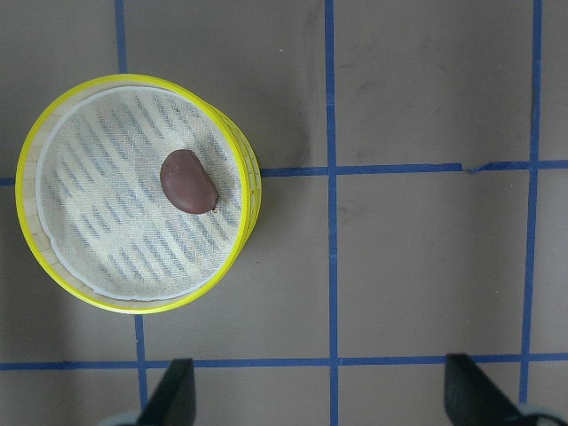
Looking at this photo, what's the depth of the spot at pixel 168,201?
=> 427mm
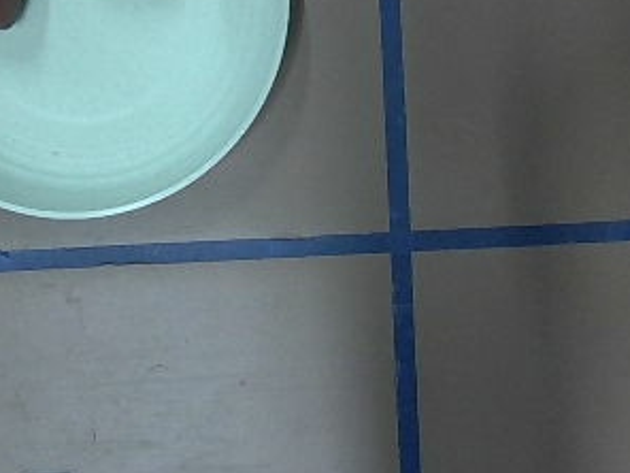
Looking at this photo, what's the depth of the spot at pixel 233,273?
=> 478mm
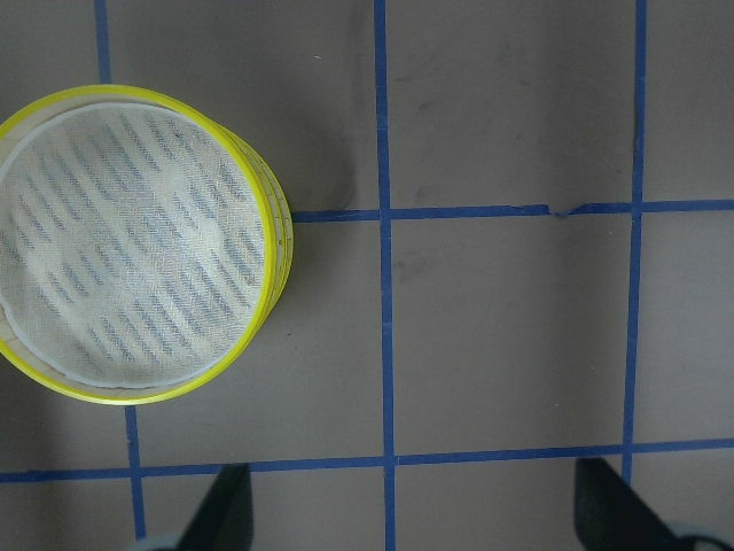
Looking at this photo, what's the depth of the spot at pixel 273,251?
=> 373mm
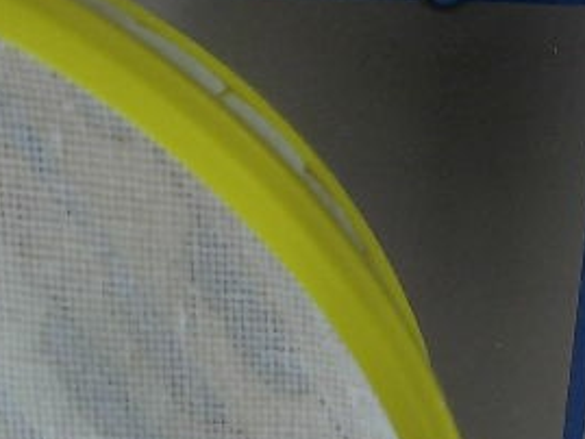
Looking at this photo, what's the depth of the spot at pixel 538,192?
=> 389mm
